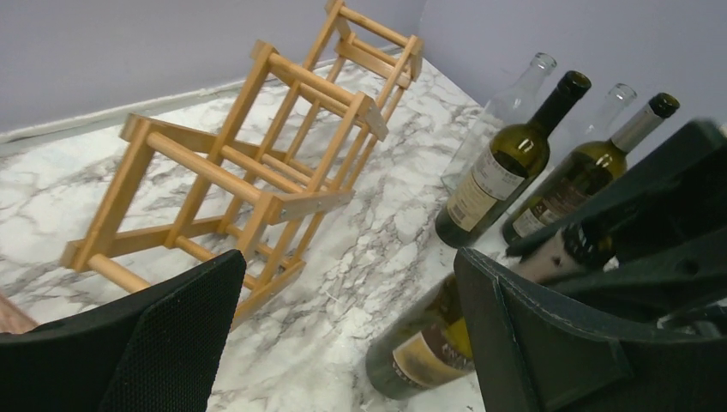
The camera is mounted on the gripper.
Across the image, toward the held bottle at column 429, row 343, which way does the rack at column 258, row 172 need to go? Left or right?
right
Image question: is the held bottle at column 429, row 343 up or down from the rack at column 258, row 172?
down
If the gripper moves 40cm forward, will its fingertips overshoot the rack at column 258, row 172? (yes/no)
yes
